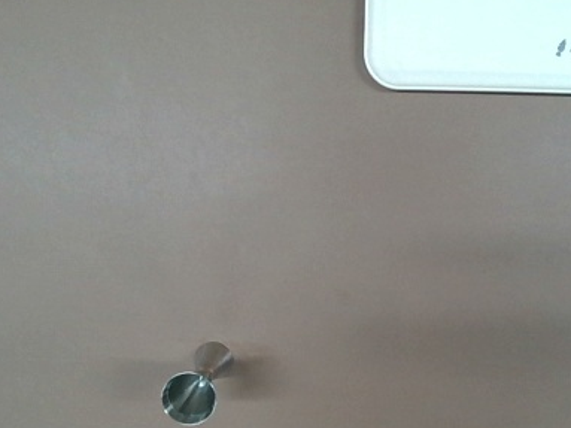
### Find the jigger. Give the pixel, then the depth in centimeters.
[194, 386], 50.3 cm

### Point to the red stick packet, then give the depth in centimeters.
I don't see the red stick packet anywhere in the frame.

